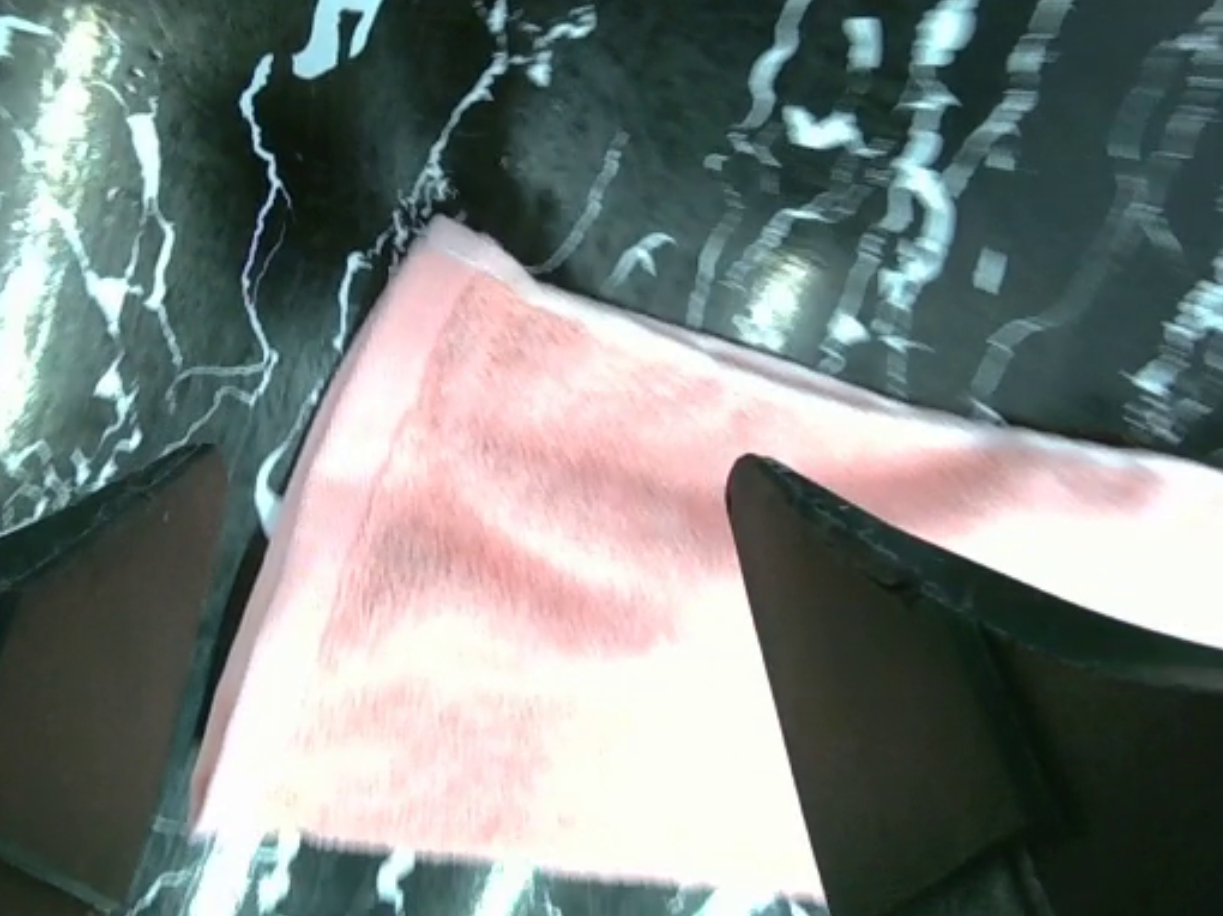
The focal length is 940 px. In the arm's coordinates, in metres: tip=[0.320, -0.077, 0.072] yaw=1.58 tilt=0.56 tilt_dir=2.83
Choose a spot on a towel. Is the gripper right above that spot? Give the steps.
Towel: at (497, 658)
Where the gripper would land: (428, 366)
Error right in the picture ≈ 0.014 m
Error up in the picture ≈ -0.071 m
Picture right, in the arm's axes = (cos(yaw), sin(yaw)) = (cos(1.58), sin(1.58)) = (-0.009, 1.000)
Picture up, in the arm's axes = (-sin(yaw), cos(yaw)) = (-1.000, -0.009)
Move = error right × picture right + error up × picture up = 0.014 × (-0.009, 1.000) + (-0.071) × (-1.000, -0.009) = (0.071, 0.015) m
Target = tip + move = (0.320, -0.077) + (0.071, 0.015) = (0.391, -0.062) m
Distance to move = √(0.071² + 0.015²) = 0.073 m
Lined up (within 0.02 m)? 0.073 ≥ 0.02, so no
